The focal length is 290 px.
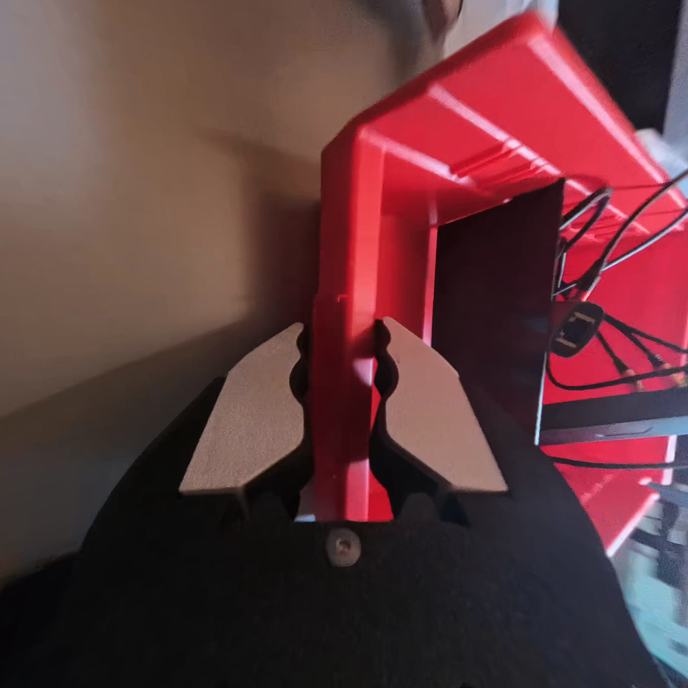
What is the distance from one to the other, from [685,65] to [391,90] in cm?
20.1

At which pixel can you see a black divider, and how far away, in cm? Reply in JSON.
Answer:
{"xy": [491, 297], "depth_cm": 16.5}

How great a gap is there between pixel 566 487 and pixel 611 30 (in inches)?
13.50

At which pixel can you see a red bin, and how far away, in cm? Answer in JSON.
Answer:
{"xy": [346, 267], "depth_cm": 11.2}

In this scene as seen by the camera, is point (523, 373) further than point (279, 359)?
Yes

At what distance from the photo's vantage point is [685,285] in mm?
227

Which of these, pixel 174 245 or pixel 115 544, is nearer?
pixel 115 544

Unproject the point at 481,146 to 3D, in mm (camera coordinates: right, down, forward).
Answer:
(53, -76, 111)

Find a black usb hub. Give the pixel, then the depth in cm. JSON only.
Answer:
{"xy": [575, 329], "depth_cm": 14.2}

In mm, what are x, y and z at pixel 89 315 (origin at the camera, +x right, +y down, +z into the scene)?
(-98, -11, 112)

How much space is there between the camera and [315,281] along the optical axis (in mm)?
162

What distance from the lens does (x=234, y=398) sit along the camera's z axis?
0.09 meters

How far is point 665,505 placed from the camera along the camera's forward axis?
1381 millimetres

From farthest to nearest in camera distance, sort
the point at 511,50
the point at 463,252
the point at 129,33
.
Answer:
the point at 463,252 > the point at 129,33 > the point at 511,50

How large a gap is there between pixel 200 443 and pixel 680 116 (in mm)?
347

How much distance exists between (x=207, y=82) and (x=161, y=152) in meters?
0.04

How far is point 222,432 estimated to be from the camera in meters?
0.07

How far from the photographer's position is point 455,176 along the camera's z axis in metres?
0.13

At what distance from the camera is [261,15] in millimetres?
130

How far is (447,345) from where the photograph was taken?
191 mm

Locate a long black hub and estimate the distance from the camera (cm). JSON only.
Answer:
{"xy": [610, 417], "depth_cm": 21.3}
